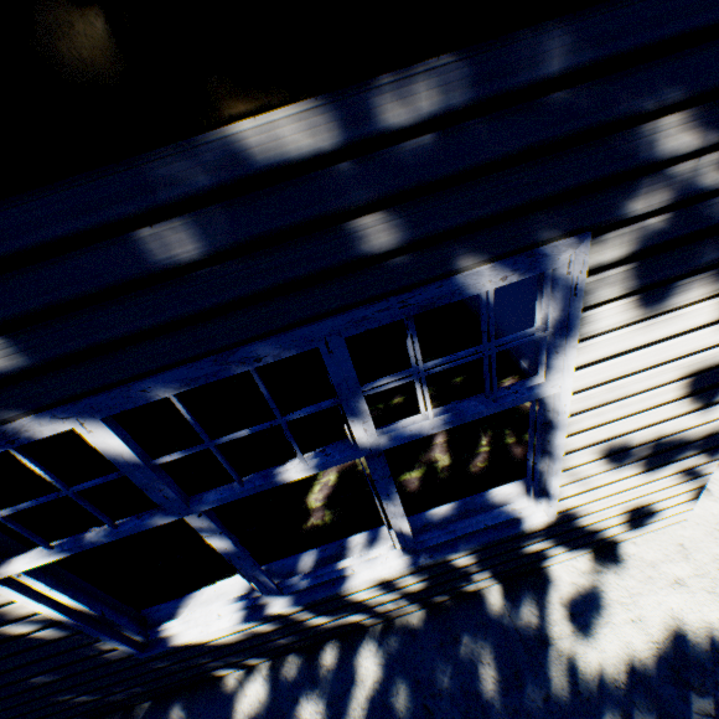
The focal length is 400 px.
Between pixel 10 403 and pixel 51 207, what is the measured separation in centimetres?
73

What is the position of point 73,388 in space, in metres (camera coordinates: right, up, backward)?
(-0.97, -0.10, -1.34)

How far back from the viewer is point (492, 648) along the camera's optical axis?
2.94 meters

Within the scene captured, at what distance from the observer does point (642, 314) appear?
1690 millimetres

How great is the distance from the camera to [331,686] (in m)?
3.00

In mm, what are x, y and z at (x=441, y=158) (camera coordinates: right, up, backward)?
(237, 584, -1125)

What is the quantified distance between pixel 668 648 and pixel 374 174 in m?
3.53

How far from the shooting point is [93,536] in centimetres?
186

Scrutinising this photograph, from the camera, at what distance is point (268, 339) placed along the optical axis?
1367 mm

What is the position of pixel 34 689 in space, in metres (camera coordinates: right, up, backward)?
(-2.14, -2.17, -2.68)

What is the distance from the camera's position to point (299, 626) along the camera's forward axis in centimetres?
294

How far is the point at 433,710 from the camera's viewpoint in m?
2.77

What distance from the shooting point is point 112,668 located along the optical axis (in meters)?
2.73

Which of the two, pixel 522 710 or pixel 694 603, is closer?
pixel 522 710

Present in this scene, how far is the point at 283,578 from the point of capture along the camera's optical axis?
2.83 metres

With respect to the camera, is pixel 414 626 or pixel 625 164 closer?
pixel 625 164

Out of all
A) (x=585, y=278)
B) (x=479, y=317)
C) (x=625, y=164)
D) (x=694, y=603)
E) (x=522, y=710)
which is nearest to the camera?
(x=625, y=164)

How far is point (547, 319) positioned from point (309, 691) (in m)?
3.13

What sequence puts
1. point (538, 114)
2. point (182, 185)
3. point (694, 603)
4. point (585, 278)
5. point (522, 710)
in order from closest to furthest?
1. point (182, 185)
2. point (538, 114)
3. point (585, 278)
4. point (522, 710)
5. point (694, 603)

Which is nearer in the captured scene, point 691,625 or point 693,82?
point 693,82

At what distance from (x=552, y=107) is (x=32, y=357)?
5.69 feet

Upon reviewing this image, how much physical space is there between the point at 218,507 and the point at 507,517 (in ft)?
10.1

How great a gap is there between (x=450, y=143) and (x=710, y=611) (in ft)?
11.7
